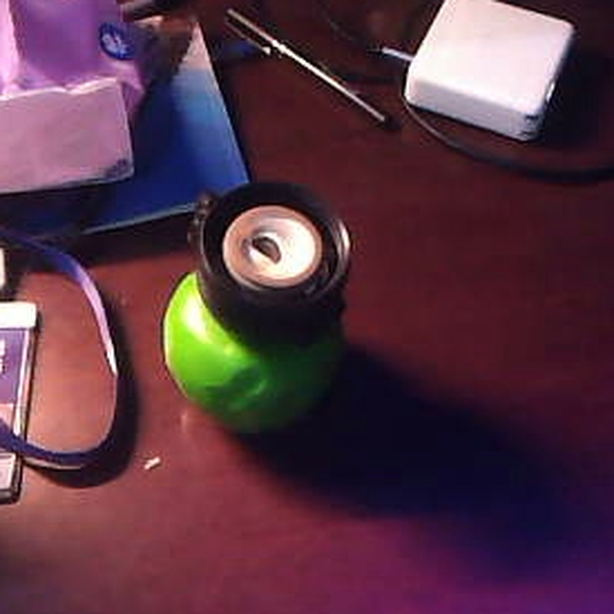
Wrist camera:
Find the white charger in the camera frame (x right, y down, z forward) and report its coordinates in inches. [4.6, -4.6, 22.7]
